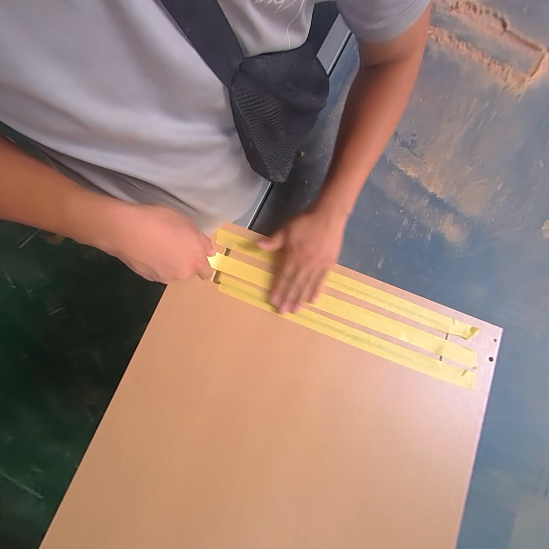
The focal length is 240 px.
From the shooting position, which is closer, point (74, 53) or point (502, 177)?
point (74, 53)

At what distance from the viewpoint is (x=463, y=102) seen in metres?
0.52

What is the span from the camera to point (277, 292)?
1.267 ft

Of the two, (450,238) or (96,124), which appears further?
(450,238)

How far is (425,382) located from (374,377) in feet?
0.26

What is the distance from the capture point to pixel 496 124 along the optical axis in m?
0.50

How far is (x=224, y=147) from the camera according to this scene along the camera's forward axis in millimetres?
265

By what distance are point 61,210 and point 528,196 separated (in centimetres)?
74.5

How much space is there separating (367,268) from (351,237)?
66 millimetres

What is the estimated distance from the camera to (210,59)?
19.1cm

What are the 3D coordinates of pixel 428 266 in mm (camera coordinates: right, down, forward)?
(284, -14, 435)

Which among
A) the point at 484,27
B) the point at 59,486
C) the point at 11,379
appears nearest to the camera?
the point at 484,27

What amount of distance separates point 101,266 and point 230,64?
177.7 cm

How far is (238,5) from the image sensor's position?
0.17 m

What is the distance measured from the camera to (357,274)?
0.41m

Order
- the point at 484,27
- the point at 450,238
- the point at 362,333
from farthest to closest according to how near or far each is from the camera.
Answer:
1. the point at 484,27
2. the point at 450,238
3. the point at 362,333

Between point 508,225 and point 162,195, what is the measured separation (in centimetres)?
60.7

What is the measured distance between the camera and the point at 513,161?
0.47m

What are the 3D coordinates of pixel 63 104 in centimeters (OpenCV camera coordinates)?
(-15.4, -12.5, 17.4)

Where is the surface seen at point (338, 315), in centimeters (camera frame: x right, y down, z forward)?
(10.8, 6.9, 39.6)

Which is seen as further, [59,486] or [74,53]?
[59,486]

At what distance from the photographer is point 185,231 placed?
0.931 feet

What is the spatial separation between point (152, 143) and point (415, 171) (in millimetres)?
476
